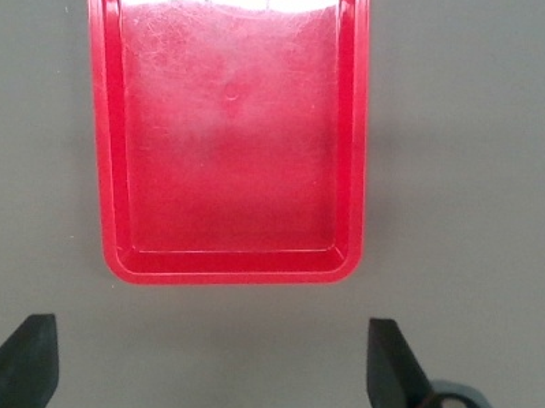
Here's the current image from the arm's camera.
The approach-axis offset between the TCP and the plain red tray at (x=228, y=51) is 38 centimeters.
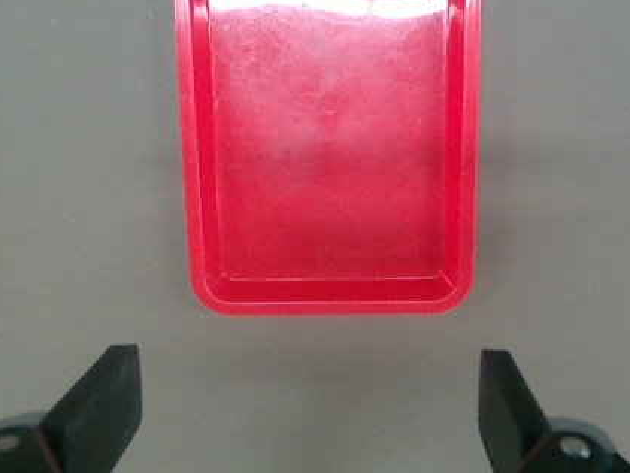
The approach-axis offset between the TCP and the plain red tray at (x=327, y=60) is 38 centimeters.
